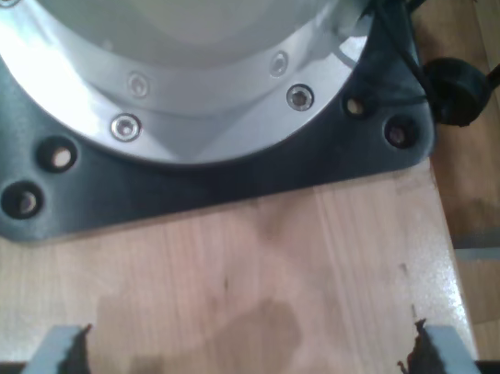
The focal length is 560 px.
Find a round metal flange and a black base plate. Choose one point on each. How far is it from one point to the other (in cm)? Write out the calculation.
Round metal flange: pixel (226, 111), depth ≈ 13.3 cm
Black base plate: pixel (108, 189), depth ≈ 17.4 cm
Offset in the image plane ≈ 4.3 cm
Depth offset = 17.4 - 13.3 = 4.1 cm
Straight-line distance = sqrt(offset in the image plane^2 + depth offset^2) = sqrt(4.3^2 + 4.1^2) = 5.9 cm
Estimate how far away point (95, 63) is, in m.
0.11
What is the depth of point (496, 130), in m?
1.05
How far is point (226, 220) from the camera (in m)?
0.18
